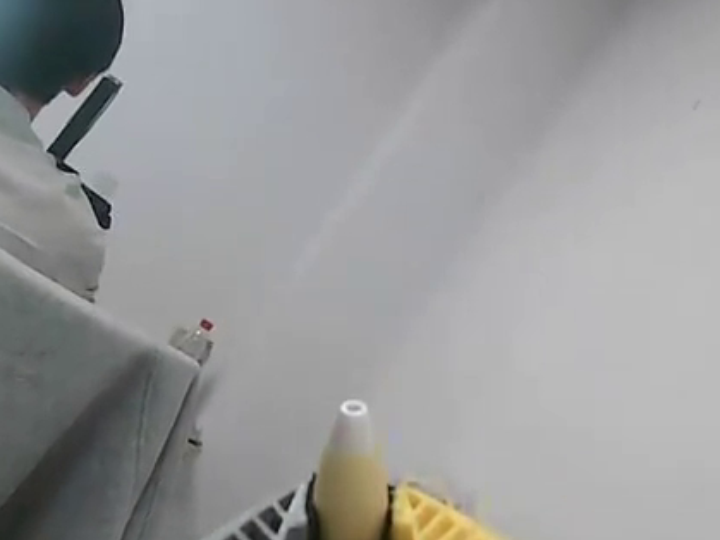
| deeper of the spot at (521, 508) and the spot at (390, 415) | The spot at (390, 415). |
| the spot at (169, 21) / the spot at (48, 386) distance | 144.9 cm. |
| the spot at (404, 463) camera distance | 139.7 cm. |
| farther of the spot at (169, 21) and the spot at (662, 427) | The spot at (169, 21). |
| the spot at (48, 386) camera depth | 71.1 cm. |
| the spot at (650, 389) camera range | 103.9 cm. |
